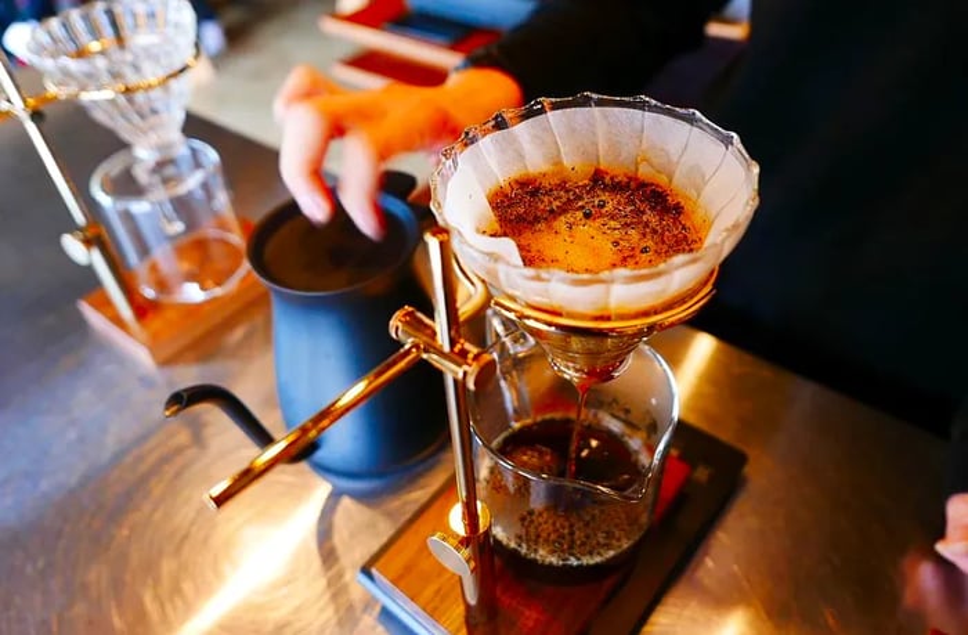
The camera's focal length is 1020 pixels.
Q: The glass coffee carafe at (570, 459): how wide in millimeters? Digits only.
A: 83
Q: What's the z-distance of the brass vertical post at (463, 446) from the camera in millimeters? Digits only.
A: 388
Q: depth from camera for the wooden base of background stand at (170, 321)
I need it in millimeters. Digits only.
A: 625
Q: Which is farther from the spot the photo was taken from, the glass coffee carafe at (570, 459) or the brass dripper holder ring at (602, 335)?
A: glass coffee carafe
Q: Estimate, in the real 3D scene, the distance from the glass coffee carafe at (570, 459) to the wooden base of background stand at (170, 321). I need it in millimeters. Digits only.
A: 300
